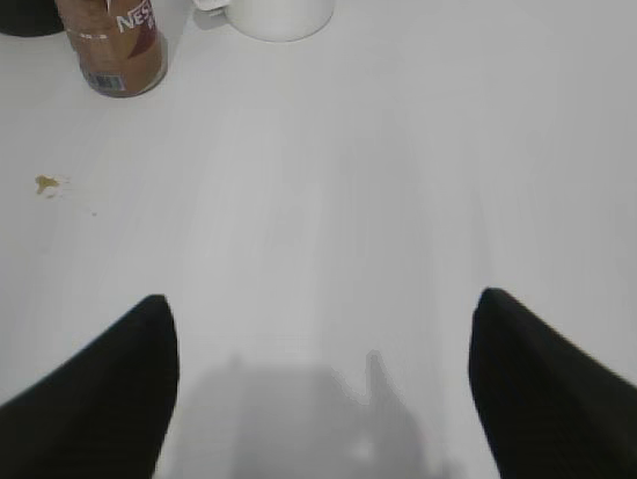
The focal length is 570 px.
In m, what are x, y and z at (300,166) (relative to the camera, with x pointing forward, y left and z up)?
(0.350, 0.011, 0.045)

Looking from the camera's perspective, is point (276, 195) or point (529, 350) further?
point (276, 195)

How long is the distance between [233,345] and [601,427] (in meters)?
0.229

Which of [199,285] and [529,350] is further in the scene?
[199,285]

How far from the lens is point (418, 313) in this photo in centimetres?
29.6

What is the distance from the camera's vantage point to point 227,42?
0.416 meters

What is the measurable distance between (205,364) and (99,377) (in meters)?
0.197

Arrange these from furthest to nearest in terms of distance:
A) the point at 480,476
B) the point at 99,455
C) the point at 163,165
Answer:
the point at 163,165, the point at 480,476, the point at 99,455

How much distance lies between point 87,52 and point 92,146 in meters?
0.056

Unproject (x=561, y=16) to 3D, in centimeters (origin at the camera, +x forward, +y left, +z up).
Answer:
(43.8, -19.0, 17.4)

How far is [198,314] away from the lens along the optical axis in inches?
11.57

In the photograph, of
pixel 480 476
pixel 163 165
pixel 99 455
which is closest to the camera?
pixel 99 455

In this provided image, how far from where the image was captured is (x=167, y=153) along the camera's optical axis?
354 millimetres

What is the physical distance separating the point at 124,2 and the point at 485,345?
0.306 metres

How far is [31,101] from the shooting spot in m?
0.377

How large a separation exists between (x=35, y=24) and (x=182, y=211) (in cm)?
19.9

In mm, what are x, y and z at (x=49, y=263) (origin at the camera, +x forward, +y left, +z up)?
(309, 143, -13)

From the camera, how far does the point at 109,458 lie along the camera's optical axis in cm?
8.9

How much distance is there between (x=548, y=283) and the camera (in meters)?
0.307

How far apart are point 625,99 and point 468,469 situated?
279 millimetres

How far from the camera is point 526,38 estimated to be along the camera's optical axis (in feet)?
1.384

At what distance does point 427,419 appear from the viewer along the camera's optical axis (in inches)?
10.50
